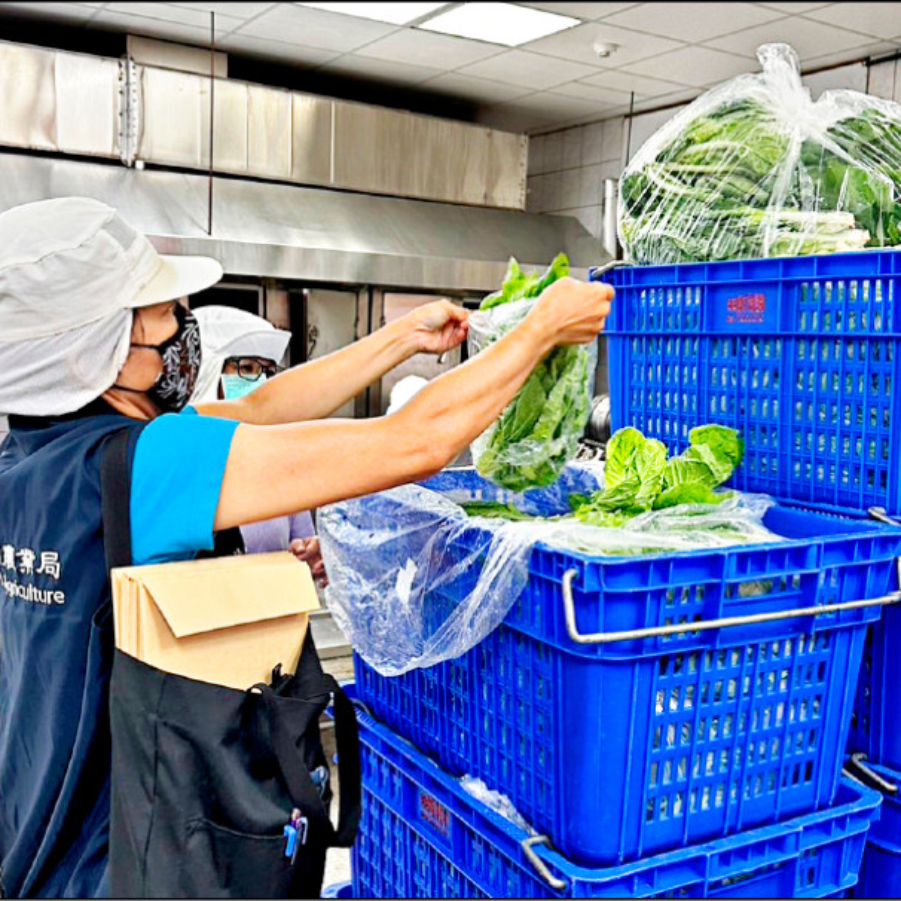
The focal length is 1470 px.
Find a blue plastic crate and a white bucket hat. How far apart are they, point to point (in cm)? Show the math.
Blue plastic crate: at (654, 693), depth ~ 146.0 cm
White bucket hat: at (57, 305), depth ~ 152.1 cm
Difference in the image plane ~ 72.3 cm
Depth difference = 152.1 - 146.0 = 6.1 cm
Straight-line distance = sqrt(difference in the image plane**2 + depth difference**2) = sqrt(72.3**2 + 6.1**2) = 72.6 cm
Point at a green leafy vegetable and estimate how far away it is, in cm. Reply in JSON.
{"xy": [538, 400], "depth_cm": 170.2}
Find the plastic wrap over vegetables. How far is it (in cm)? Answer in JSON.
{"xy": [492, 534], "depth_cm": 154.6}
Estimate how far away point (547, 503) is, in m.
1.916
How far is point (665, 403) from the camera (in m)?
1.939
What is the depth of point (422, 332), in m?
1.911
